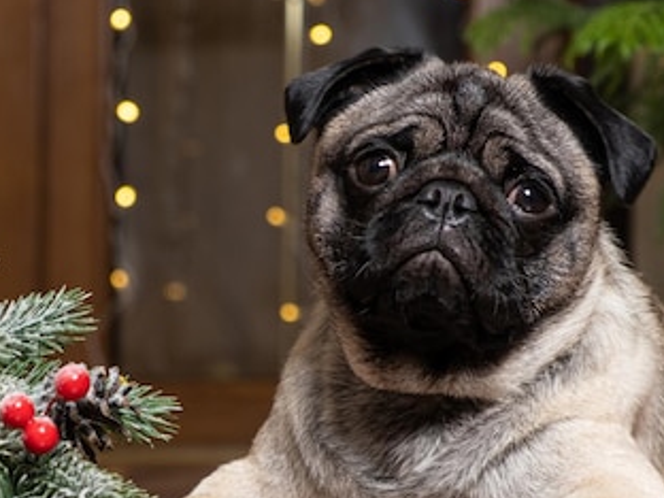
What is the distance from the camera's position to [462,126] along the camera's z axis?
6.52 feet

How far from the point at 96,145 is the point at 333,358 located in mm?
2803

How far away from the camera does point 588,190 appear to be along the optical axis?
6.65 ft

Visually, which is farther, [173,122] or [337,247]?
[173,122]

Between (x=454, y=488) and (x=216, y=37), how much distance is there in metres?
3.25

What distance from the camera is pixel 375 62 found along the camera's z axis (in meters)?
2.10

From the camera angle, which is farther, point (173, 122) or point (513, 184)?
point (173, 122)

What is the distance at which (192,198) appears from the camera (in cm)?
509

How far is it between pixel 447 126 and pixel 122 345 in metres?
3.11

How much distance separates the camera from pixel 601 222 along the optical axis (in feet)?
7.03

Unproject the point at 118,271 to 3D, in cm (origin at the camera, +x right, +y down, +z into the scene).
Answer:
(-63, 7, 496)

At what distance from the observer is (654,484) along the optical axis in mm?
1906

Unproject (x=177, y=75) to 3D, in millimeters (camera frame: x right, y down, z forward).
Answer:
(-459, -516, 5053)

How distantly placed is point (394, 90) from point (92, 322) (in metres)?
0.48

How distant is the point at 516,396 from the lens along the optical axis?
198 centimetres

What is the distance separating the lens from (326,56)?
501 centimetres

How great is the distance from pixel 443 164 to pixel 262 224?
3148 millimetres

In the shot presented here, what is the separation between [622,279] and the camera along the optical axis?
2.20 meters

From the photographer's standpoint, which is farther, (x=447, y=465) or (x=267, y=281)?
(x=267, y=281)

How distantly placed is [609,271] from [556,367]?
212 millimetres

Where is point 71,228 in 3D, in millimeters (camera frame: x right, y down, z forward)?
(-735, -57, 4767)
